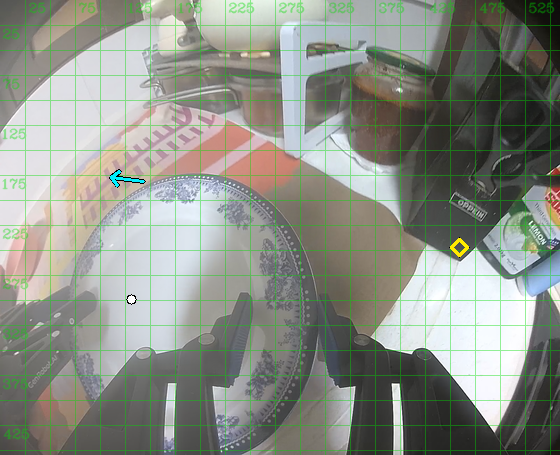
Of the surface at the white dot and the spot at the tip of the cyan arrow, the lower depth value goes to the surface at the white dot.
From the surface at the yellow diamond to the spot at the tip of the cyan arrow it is 19.4in.
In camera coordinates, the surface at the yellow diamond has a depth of 6.6in.
